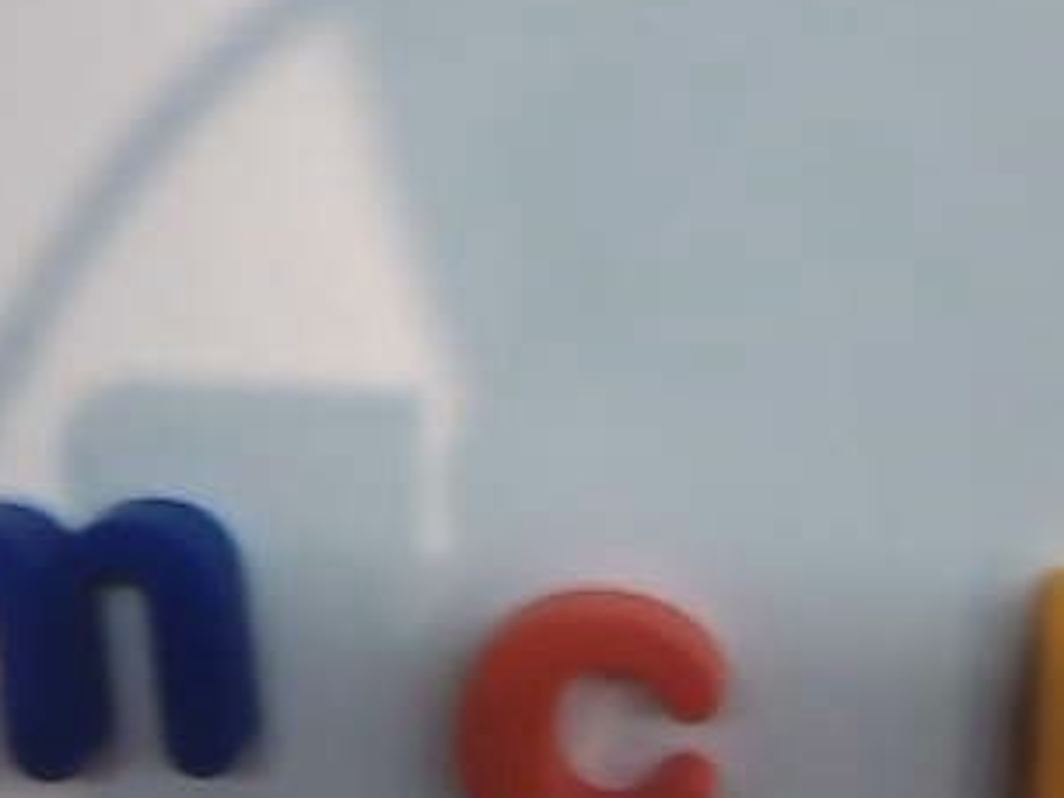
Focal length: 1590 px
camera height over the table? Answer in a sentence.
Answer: It's 12.6 centimeters up.
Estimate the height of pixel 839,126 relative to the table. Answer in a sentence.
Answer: Its height is 0.0 centimeters.
